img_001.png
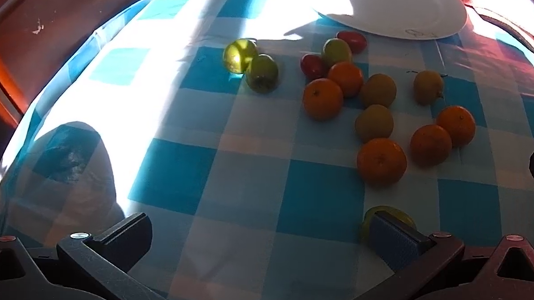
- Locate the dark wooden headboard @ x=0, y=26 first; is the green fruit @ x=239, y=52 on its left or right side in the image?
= right
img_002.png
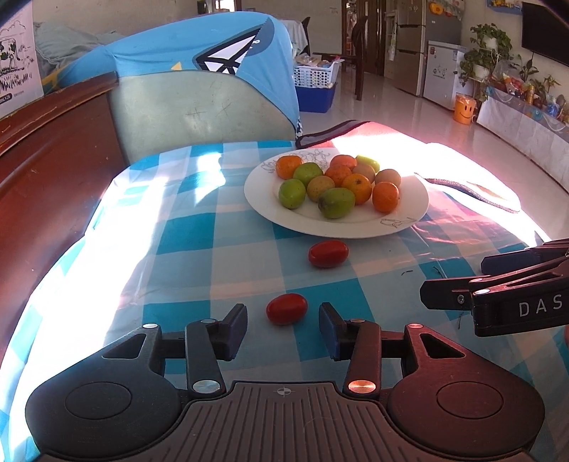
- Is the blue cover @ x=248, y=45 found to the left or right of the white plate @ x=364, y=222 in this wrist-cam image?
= left
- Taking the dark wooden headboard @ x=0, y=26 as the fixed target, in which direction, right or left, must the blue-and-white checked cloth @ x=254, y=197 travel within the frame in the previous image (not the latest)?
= left
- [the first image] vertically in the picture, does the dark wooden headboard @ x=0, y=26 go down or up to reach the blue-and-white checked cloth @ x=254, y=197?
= down
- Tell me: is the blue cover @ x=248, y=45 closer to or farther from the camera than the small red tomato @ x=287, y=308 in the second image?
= farther
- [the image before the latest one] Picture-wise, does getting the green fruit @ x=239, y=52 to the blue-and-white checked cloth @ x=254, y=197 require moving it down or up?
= down
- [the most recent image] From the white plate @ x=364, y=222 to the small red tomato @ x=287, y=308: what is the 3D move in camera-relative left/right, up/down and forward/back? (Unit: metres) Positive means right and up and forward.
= (-0.072, -0.062, -0.070)
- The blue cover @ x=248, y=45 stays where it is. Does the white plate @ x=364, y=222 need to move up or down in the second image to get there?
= up
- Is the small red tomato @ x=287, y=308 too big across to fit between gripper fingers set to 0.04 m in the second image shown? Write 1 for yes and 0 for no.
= 0
